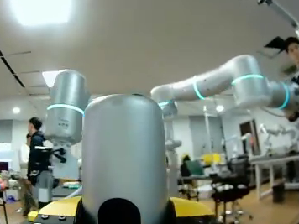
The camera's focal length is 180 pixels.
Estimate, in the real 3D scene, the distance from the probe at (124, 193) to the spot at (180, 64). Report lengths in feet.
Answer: 10.9 feet
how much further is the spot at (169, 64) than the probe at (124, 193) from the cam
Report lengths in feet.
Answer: 10.2 feet
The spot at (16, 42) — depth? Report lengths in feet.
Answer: 6.0 feet
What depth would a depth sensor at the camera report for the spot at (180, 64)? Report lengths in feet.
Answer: 10.5 feet
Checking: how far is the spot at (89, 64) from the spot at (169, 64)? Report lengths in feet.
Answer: 4.7 feet
